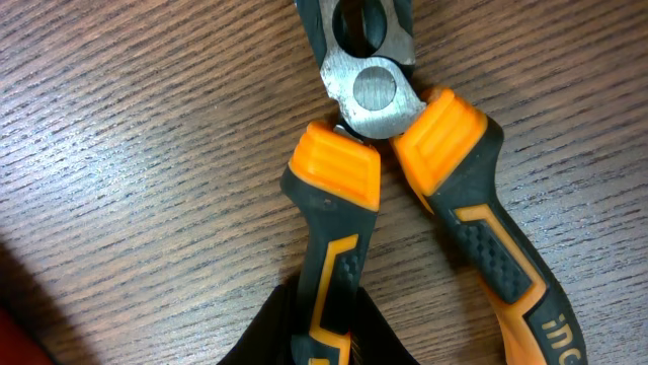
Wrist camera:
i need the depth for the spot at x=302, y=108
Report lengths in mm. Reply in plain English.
Along the camera's viewing axis, the spot at x=302, y=108 is 80 mm out.
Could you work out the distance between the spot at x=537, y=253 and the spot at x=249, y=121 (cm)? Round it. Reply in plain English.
The 3D distance between the spot at x=537, y=253 and the spot at x=249, y=121 comes to 7 cm.
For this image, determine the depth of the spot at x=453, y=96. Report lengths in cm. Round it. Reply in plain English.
The spot at x=453, y=96 lies at roughly 6 cm from the camera.
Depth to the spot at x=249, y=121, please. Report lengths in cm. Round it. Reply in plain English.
In this image, the depth of the spot at x=249, y=121 is roughly 8 cm.
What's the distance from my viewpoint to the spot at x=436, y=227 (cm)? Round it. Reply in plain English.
Measured from the camera, the spot at x=436, y=227 is 9 cm away.
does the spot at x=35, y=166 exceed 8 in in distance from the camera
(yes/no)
no
